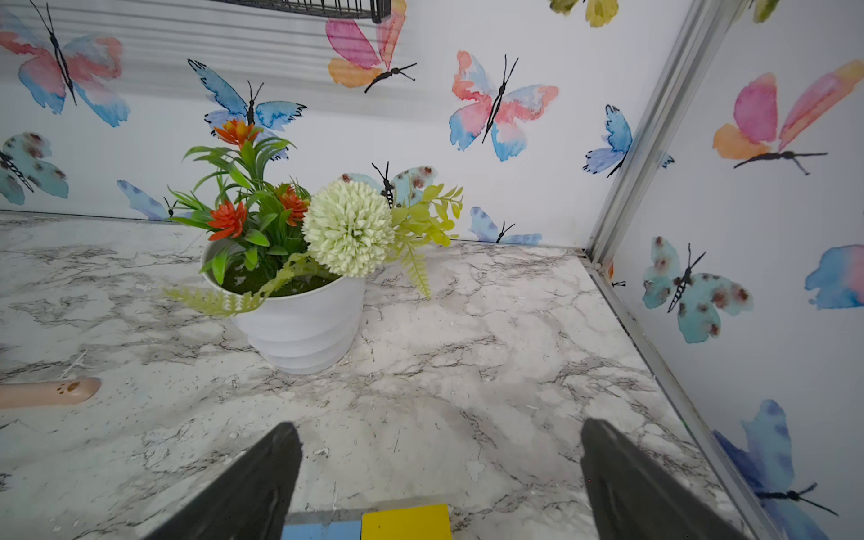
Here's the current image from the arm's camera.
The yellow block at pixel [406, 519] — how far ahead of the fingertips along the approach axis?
Roughly 2.0 in.
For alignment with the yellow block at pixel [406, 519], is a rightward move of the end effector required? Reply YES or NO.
NO.
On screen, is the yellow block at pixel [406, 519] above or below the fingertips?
Below.
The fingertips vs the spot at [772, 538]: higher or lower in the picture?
Higher.
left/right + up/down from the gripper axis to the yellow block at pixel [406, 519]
Left 0.8 in, then down 5.9 in.
